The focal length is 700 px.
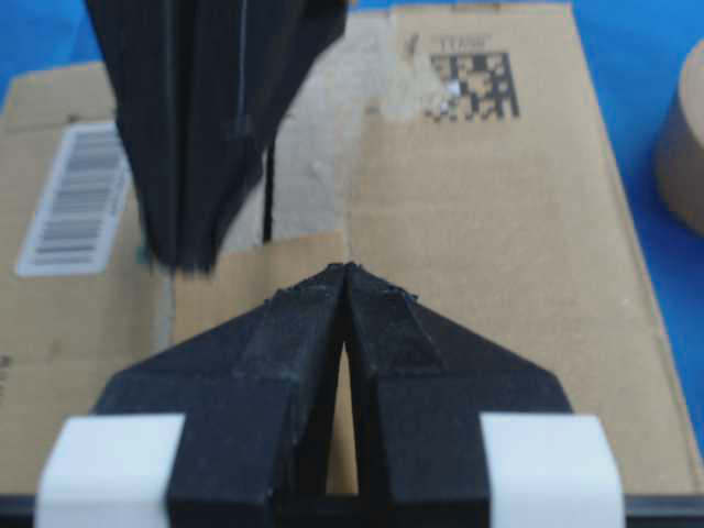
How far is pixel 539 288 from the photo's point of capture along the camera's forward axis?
174 millimetres

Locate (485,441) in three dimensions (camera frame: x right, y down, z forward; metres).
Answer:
(0.013, 0.017, 0.064)

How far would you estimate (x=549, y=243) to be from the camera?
0.182m

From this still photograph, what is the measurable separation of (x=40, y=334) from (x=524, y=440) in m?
0.159

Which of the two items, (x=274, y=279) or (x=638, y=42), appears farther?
(x=638, y=42)

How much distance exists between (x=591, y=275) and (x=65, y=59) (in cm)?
36.9

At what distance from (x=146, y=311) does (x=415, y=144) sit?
3.50 inches

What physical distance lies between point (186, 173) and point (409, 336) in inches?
2.23

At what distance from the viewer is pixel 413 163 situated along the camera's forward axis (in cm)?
19.9

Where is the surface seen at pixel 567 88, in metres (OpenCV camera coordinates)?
(0.070, -0.052, 0.215)

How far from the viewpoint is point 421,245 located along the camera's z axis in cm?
18.2

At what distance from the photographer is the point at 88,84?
0.246 metres

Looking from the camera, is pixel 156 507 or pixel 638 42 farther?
pixel 638 42

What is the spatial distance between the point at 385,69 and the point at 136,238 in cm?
9.3

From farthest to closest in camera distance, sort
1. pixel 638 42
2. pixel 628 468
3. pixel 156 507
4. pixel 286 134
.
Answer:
pixel 638 42 > pixel 286 134 > pixel 628 468 > pixel 156 507

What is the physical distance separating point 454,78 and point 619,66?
0.190 metres

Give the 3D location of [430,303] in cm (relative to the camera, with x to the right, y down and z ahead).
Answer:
(2.2, 1.1, 17.2)

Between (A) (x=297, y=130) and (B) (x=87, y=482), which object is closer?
(B) (x=87, y=482)

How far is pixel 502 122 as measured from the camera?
0.680ft

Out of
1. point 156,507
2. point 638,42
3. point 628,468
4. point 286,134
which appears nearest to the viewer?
point 156,507

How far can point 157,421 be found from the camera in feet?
0.219

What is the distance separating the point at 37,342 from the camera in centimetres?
18.8

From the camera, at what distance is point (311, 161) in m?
0.202
